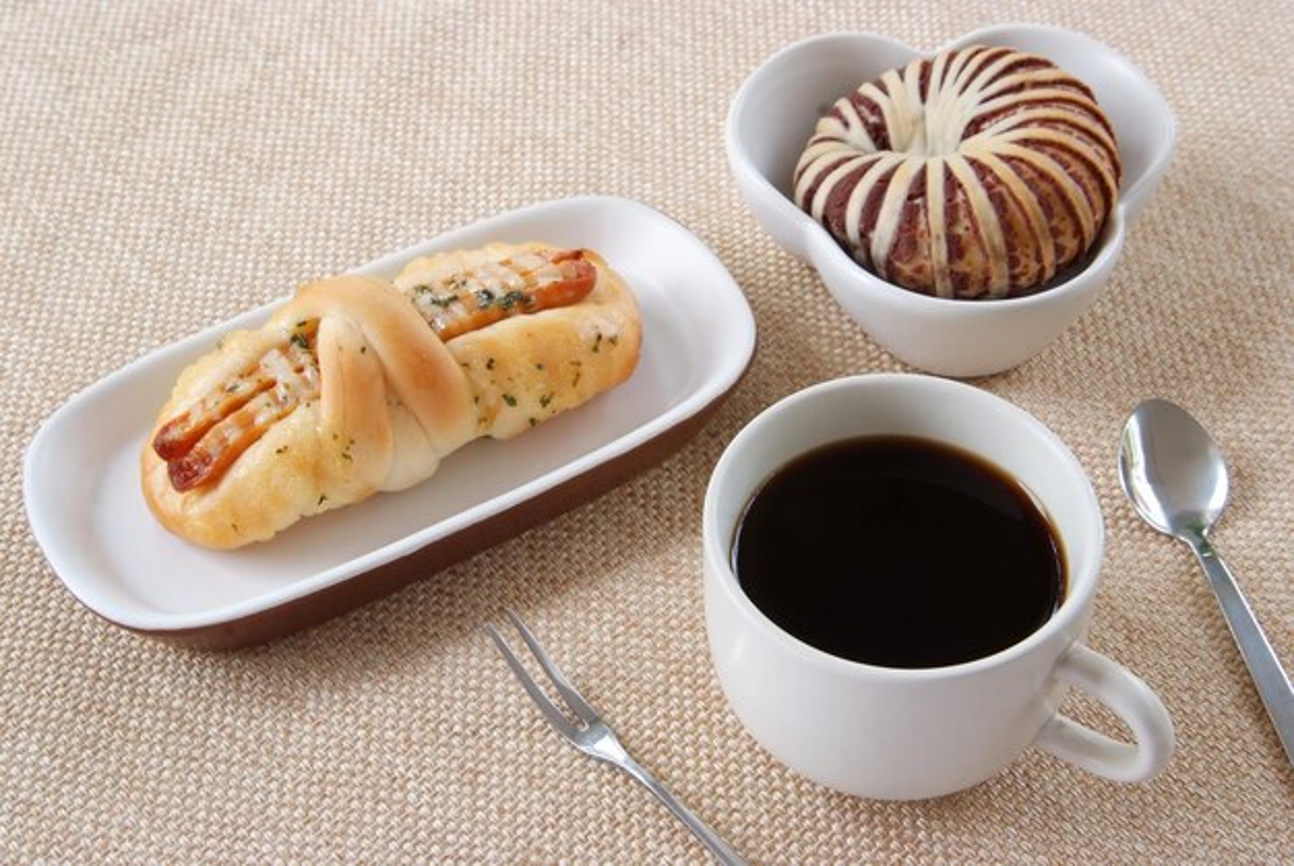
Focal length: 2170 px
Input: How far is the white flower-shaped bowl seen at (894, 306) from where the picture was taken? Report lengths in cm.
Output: 56.3
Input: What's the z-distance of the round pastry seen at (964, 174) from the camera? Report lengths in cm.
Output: 55.8
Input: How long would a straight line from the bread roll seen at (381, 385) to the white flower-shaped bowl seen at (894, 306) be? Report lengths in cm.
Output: 13.4
